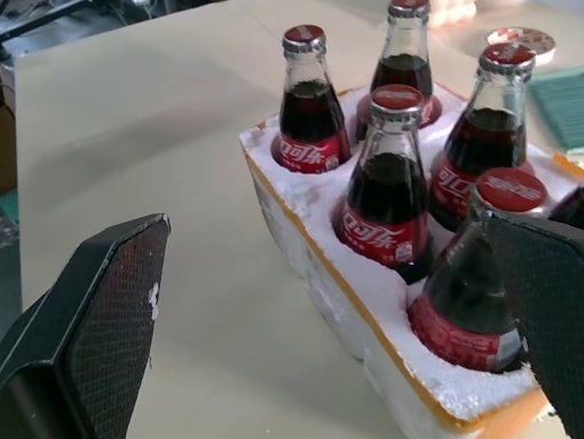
<question>What is the distance between the camera and the surface at (294, 260)? (in millimeters)</question>
<answer>approx. 347 mm</answer>
<question>Find the distance between the surface at (337, 132) and the camera. (in millimeters)</question>
<answer>approx. 321 mm</answer>
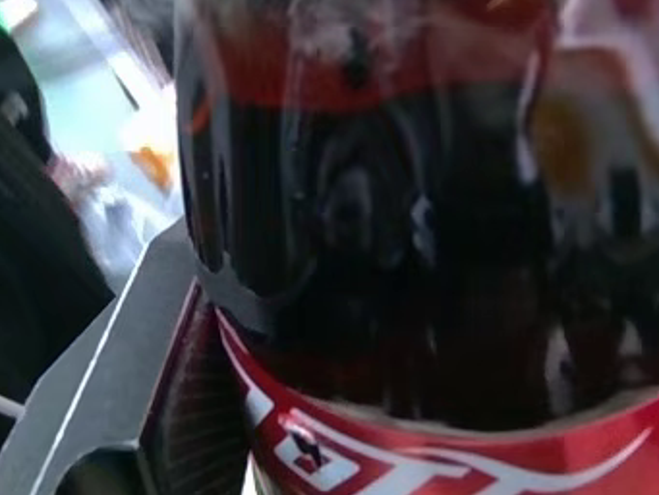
<question>What is the distance between the camera and the surface at (383, 298)? (in millimeters)</question>
<answer>approx. 57 mm</answer>
<question>Find the distance between the surface at (540, 488) and the camera. (in millimeters)</question>
<answer>approx. 59 mm</answer>
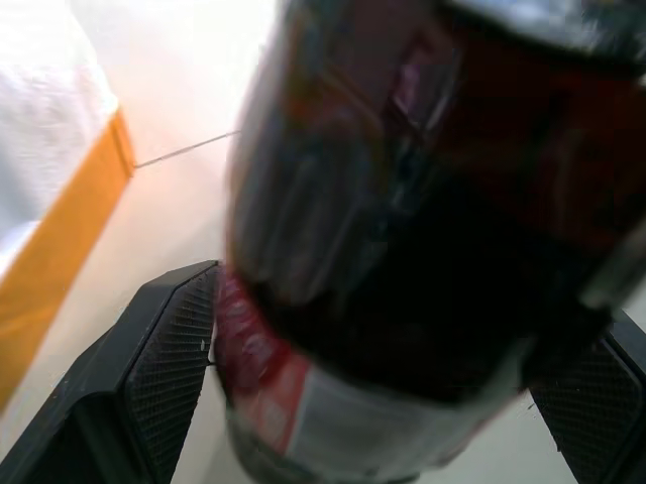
<question>What is the distance between the camera and the surface at (105, 165)? (in millimeters)</question>
<answer>approx. 161 mm</answer>
<question>Find the distance between the surface at (127, 187) and the camera. (in millimeters)</question>
<answer>approx. 176 mm</answer>
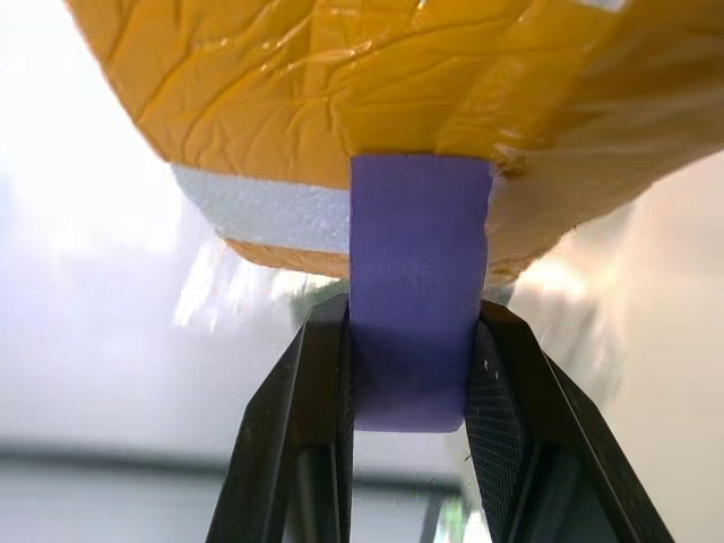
<question>What is the distance between the camera and the surface at (347, 372)? (in millimeters)</question>
<answer>approx. 72 mm</answer>
<question>Find the distance between the surface at (639, 181) and the camera. (in millimeters)</question>
<answer>approx. 79 mm</answer>
